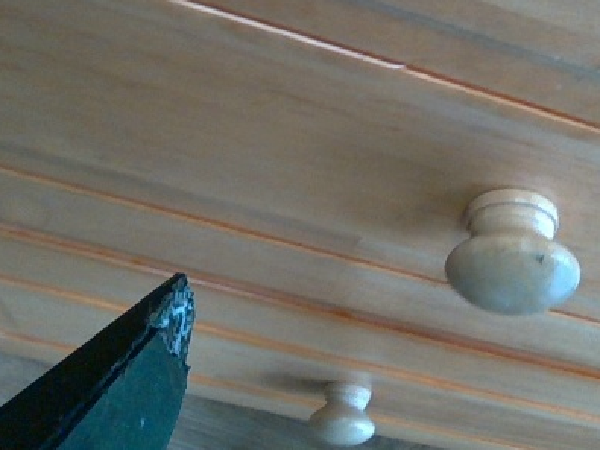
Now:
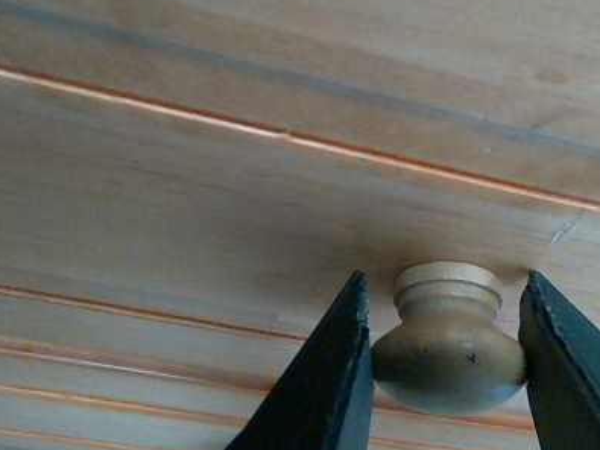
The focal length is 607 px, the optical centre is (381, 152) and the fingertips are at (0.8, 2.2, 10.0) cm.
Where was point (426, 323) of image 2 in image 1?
[501, 233]
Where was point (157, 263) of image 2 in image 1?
[270, 183]
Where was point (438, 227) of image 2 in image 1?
[510, 155]
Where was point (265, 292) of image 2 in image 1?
[355, 214]
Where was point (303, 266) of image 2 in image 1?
[393, 189]
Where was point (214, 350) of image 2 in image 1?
[296, 272]
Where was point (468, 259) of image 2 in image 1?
[531, 186]
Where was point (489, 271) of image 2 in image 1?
[547, 198]
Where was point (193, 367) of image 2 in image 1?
[272, 289]
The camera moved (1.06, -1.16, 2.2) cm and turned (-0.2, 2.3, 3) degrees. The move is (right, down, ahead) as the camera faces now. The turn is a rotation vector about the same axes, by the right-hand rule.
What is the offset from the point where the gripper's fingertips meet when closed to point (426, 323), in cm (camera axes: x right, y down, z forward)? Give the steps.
Same point in image 1: (501, 233)
Lens distortion: small
With the camera's turn undone = (501, 233) rotated by (0.2, -2.3, -3) degrees = (480, 225)
Parallax in y = 225 - 323 = -98 px
Pixels from centre = 225 - 152 = 73 px
Depth = (focal length * move down - pixels from centre * move ahead) / parallax = (607 * (-1.16) - 73 * 2.2) / (-98) = (-704.12 - 160.6) / (-98) = -864.72 / (-98) = 8.8 cm
Right of the camera = (x - centre x) * depth / focal length = (426 - 381) * 8.8 / 607 = 0.7 cm
Down from the camera = (y - centre y) * depth / focal length = (323 - 152) * 8.8 / 607 = 2.5 cm
Offset = (right, down, depth) - fingertips = (0.7, 2.5, 8.8) - (0.8, 2.2, 10.0) = (-0.1, 0.3, -1.2) cm
Between the fingers? yes
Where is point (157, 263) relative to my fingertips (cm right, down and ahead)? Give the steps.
Same point in image 1: (270, 183)
Lens distortion: small
With the camera's turn undone = (270, 183) rotated by (0.2, -2.3, -3) degrees = (246, 188)
Parallax in x = 246 - 157 = 89 px
Pixels from centre = 246 - 381 = -135 px
Depth = (focal length * move right - pixels from centre * move ahead) / parallax = (607 * 1.06 - (-135) * 2.2) / 89 = (643.42 - (-297)) / 89 = 940.42 / 89 = 10.6 cm
Right of the camera = (x - centre x) * depth / focal length = (157 - 381) * 10.6 / 607 = -3.9 cm
Down from the camera = (y - centre y) * depth / focal length = (263 - 152) * 10.6 / 607 = 1.9 cm
Offset = (right, down, depth) - fingertips = (-3.9, 1.9, 10.6) - (0.8, 2.2, 10.0) = (-4.7, -0.3, 0.6) cm
Between the fingers? maybe
